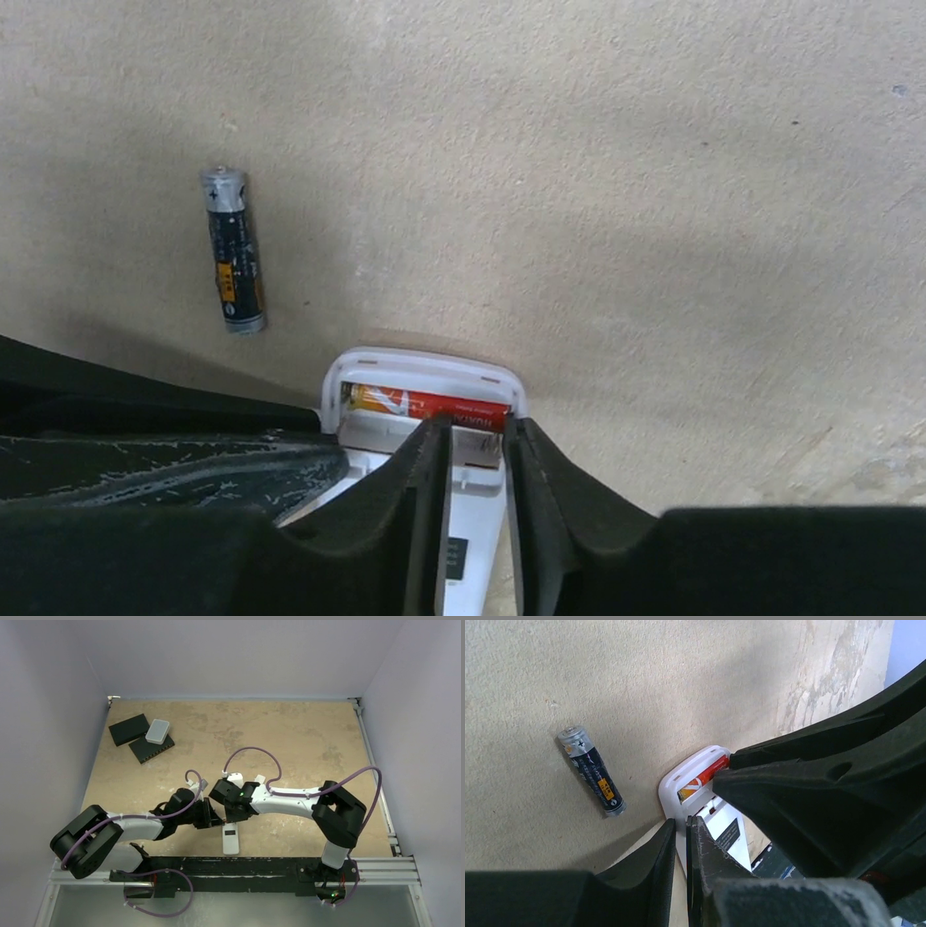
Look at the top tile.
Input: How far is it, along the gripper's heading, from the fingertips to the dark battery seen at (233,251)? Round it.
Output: 3 centimetres.
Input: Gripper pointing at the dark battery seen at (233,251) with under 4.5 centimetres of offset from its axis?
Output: Nope.
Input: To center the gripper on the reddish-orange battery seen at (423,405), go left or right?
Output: Left.
